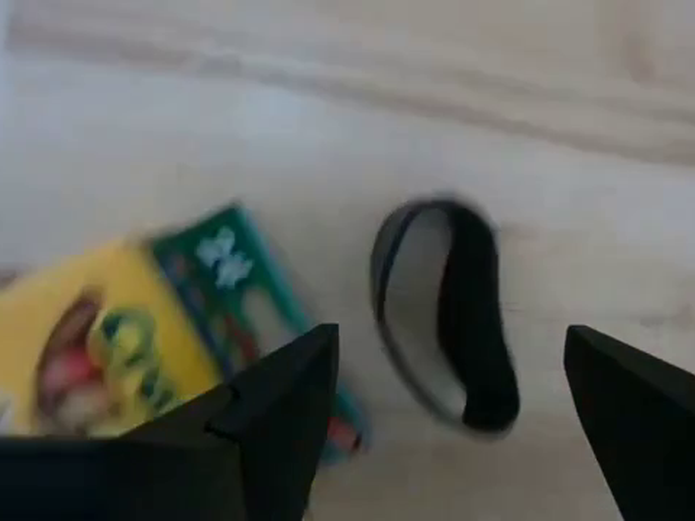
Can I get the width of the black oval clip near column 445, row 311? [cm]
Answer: ~3.2 cm
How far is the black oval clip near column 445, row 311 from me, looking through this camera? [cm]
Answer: ~12.4 cm
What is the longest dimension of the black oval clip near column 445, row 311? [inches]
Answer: ~2.5 in
